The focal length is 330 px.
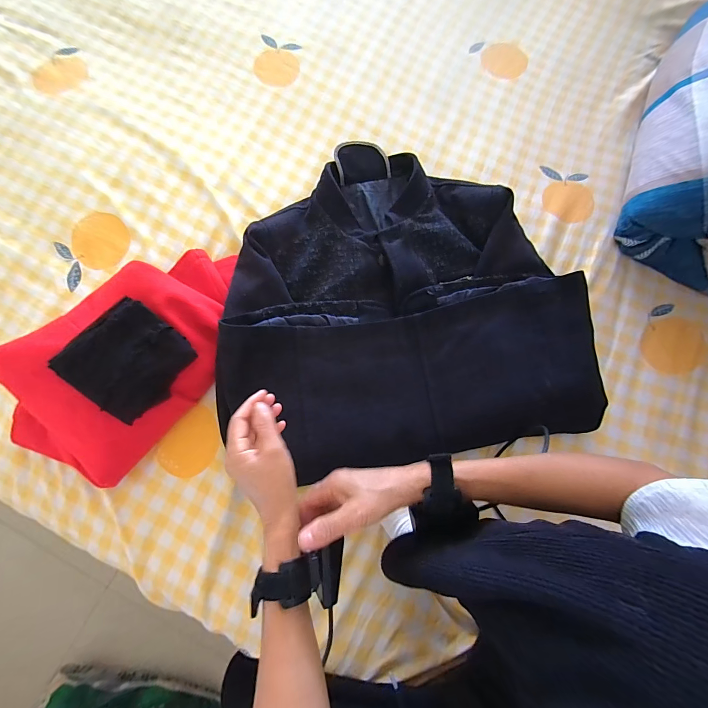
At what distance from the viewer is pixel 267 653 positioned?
0.274m

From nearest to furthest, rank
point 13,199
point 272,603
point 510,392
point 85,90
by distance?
point 272,603, point 510,392, point 13,199, point 85,90

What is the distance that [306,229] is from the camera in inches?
21.24

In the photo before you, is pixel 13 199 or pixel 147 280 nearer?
pixel 147 280

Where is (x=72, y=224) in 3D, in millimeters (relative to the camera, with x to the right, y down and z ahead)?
(-476, -219, 550)

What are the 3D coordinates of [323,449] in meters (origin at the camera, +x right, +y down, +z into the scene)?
(-0.042, 0.130, 0.444)

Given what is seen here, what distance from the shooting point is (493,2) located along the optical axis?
72.2 centimetres

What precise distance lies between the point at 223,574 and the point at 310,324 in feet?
1.229

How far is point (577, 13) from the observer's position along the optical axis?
0.716m

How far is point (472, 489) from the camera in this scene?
1.020 feet

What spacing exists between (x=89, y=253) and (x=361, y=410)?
52.2 cm

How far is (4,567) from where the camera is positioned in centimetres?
101.8

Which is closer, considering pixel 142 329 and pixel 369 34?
pixel 142 329

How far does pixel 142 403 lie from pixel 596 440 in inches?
25.52

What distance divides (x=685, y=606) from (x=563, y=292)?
41.8 cm

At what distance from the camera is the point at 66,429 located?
420 millimetres

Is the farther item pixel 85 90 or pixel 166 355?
pixel 85 90

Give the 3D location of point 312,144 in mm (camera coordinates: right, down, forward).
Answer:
(-78, -392, 609)

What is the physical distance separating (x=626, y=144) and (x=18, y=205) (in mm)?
1105

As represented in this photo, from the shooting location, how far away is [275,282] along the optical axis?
47.9cm

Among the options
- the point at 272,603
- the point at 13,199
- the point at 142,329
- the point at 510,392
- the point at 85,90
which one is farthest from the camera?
the point at 85,90

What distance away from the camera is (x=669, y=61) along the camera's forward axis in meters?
0.603

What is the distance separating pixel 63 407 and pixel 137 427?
0.297ft
